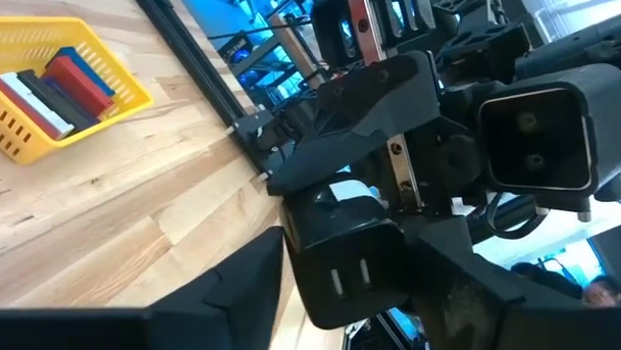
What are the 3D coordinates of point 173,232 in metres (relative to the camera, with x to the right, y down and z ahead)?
(-0.160, 0.067, 0.387)

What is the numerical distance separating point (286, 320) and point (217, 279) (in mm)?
446

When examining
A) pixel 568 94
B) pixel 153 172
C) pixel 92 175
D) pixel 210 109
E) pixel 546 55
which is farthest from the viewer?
pixel 210 109

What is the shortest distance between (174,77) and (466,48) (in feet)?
1.632

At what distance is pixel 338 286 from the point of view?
3.75 inches

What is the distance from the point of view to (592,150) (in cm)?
12.2

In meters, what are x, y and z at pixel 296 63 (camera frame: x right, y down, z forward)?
(-0.082, -0.647, 1.930)

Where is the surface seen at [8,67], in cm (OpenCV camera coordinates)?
(-28.8, -10.2, 31.8)

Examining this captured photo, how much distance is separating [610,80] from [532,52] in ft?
0.247

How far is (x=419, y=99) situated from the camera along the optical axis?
133 mm

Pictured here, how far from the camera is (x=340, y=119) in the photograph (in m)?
0.152

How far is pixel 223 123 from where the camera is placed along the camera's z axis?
63.1cm

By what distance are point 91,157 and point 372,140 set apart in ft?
1.100

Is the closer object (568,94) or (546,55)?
(568,94)

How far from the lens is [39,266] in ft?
0.839

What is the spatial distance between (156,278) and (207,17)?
11.262 ft

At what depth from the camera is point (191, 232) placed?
411mm

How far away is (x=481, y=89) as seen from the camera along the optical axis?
153 millimetres

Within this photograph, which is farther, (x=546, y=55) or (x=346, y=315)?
(x=546, y=55)

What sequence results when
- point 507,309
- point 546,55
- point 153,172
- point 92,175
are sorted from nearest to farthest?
point 507,309, point 546,55, point 92,175, point 153,172

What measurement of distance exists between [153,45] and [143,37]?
0.76 inches

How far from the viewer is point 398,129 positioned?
0.440 feet
